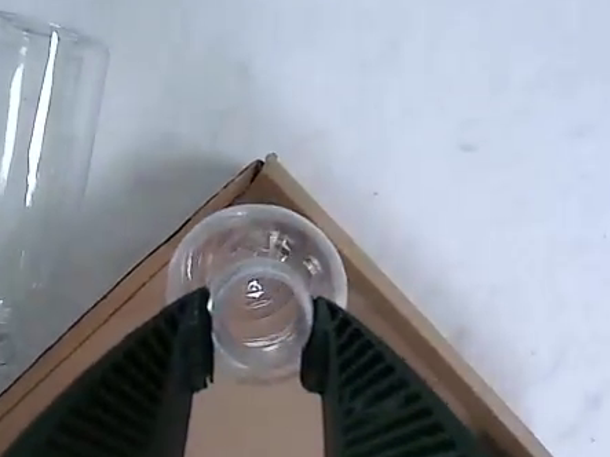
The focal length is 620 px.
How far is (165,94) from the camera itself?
0.747 ft

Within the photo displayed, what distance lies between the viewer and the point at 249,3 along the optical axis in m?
0.233

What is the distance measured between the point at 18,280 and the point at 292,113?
11.4 cm

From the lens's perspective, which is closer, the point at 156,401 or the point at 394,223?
the point at 156,401

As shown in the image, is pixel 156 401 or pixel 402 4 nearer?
pixel 156 401

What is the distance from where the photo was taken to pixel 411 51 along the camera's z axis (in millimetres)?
240

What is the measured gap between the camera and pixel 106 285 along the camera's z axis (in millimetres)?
216

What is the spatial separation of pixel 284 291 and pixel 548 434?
0.156m

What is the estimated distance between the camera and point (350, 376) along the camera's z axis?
0.352 ft

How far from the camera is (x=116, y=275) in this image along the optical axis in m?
0.217

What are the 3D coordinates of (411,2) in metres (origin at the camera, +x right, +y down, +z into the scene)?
(0.040, -0.085, 0.240)

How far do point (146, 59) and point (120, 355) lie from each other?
148mm

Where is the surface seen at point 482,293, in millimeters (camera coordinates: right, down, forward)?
(67, 25, 235)

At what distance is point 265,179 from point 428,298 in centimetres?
8.4

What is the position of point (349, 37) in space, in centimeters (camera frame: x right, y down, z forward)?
(1.6, -7.2, 23.7)

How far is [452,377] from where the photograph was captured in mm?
217

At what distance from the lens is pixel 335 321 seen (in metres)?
0.124

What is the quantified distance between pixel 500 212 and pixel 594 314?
54mm

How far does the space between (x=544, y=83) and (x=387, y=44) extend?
6.2 centimetres

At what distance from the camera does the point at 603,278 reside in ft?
0.800

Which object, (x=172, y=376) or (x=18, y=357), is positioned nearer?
(x=172, y=376)
